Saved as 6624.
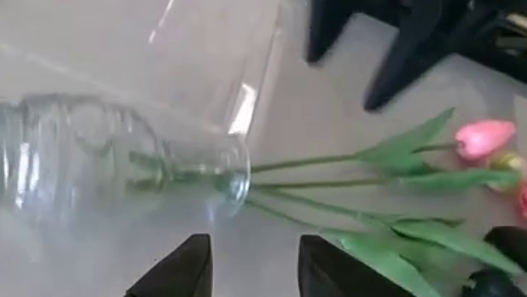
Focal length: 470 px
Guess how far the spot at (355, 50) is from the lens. 44.9 cm
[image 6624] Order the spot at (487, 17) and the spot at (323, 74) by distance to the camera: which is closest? The spot at (487, 17)
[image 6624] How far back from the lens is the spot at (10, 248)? 23.8 cm
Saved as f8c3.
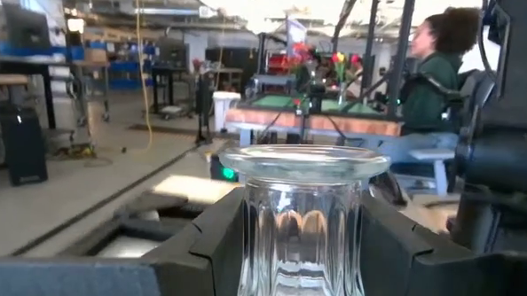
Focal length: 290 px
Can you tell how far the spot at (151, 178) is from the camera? 272.2 cm
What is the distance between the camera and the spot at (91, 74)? 449.6 cm
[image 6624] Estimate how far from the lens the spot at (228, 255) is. 28.3 cm
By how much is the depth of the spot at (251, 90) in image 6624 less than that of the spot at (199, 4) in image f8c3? 449.6 cm
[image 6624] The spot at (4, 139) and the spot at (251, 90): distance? 18.3 cm
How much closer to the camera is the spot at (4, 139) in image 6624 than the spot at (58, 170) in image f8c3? 250.5 cm
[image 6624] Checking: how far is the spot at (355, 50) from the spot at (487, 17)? 23.7 cm
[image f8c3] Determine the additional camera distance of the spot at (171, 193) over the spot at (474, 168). 14.5 cm
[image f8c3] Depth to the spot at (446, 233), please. 28.7 cm
